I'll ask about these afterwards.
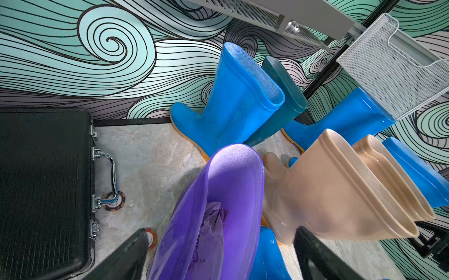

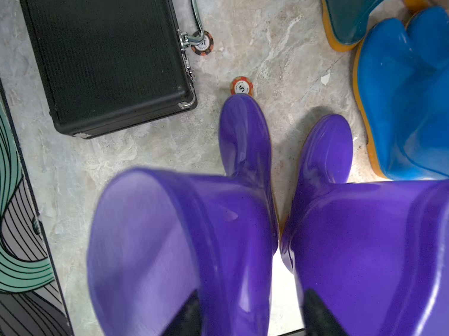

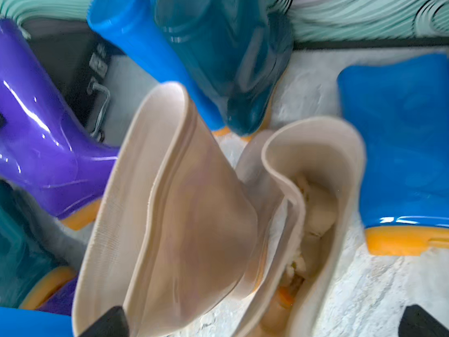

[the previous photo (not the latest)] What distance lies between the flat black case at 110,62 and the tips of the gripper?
360 millimetres.

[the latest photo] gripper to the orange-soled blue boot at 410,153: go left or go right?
Right.

